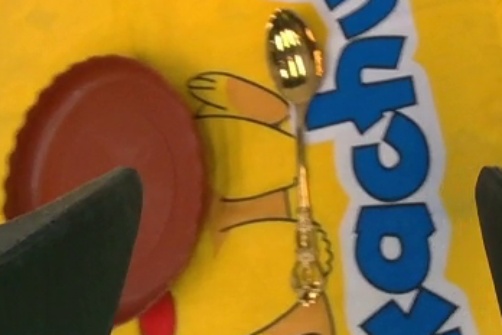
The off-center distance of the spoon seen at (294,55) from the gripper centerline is one centimetre left.
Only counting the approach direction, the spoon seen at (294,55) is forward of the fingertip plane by fifteen centimetres.
